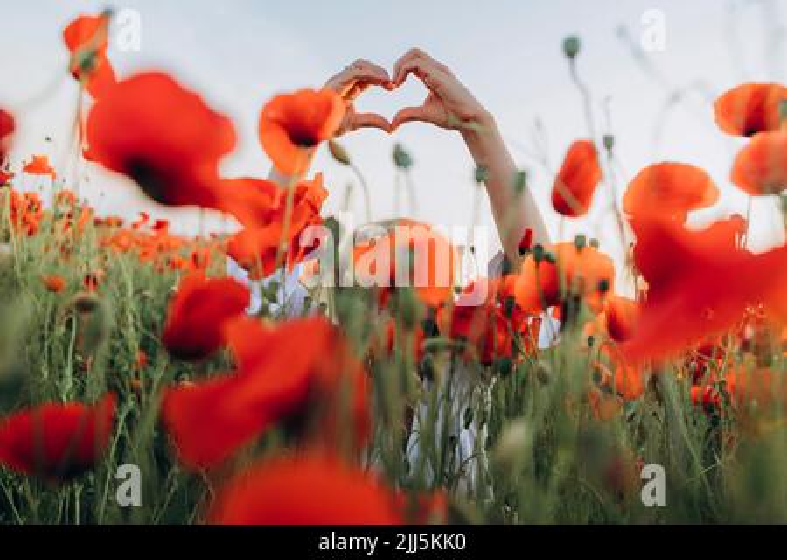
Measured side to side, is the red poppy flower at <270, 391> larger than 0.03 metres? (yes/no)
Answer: Yes
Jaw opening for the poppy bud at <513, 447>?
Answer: The poppy bud at <513, 447>: about 0.013 metres.
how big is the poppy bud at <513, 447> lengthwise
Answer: That's around 0.022 metres.
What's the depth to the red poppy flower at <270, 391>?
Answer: Maybe 0.477 metres.
